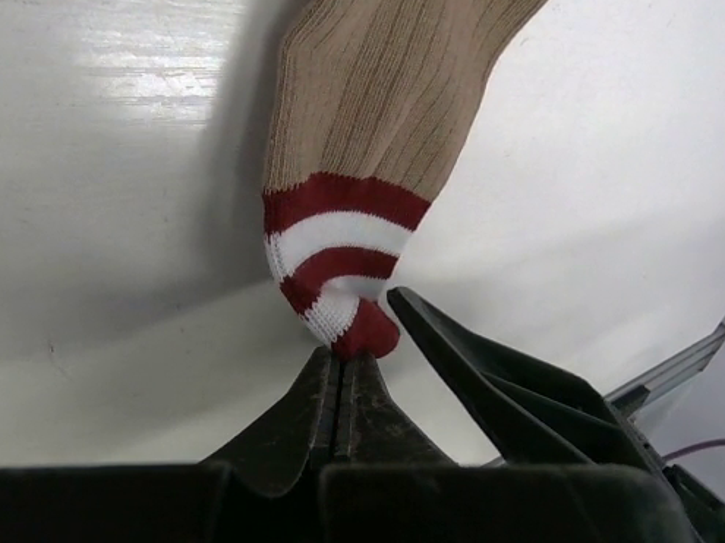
Determine the distance from the point at (489, 185) to the point at (387, 142). In millimeters, please. Answer in JSON.
Answer: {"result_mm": 64}
What is the distance between the camera and the point at (709, 176)? In millimeters, please. Answer in JSON.
Answer: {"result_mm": 351}
Measure how far the point at (41, 218) and the point at (454, 455) are from each other. In millimeters, please. Answer in JSON.
Answer: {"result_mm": 289}
